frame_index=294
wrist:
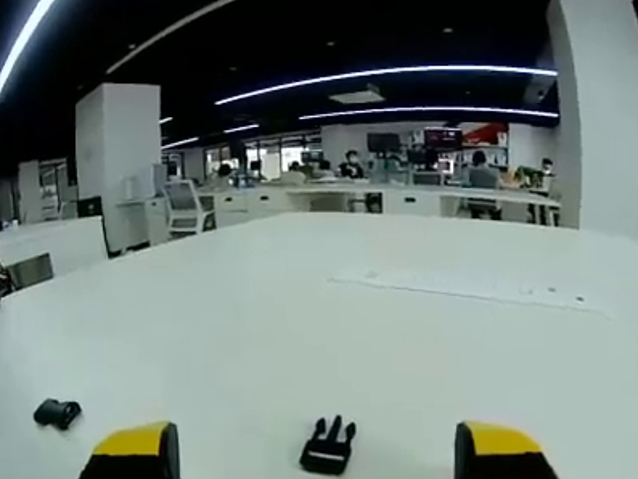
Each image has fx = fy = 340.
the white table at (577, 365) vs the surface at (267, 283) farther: the surface at (267, 283)
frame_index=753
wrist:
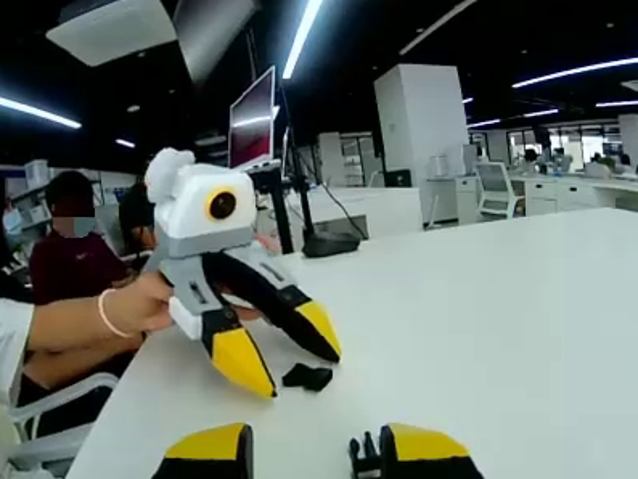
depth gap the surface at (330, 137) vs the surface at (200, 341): 5.648 m
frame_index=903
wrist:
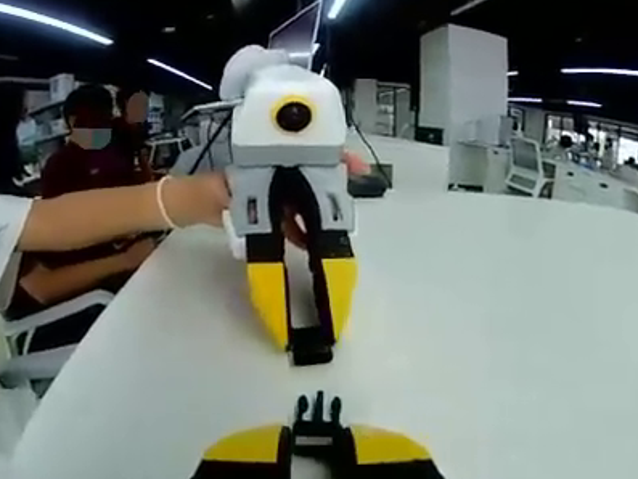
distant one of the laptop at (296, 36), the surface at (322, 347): the laptop at (296, 36)
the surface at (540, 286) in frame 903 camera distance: 0.241 m
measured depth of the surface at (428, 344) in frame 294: 0.213 m
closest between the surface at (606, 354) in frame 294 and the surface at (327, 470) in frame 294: the surface at (327, 470) in frame 294
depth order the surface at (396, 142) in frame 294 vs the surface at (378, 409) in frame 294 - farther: the surface at (396, 142) in frame 294
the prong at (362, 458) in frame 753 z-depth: 0.124 m
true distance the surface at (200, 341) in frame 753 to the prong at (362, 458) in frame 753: 0.207 m
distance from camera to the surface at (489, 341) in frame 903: 0.176 m
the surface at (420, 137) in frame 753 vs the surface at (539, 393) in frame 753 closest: the surface at (539, 393) in frame 753
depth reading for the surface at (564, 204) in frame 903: 0.590 m
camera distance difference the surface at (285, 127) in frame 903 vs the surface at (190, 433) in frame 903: 0.094 m
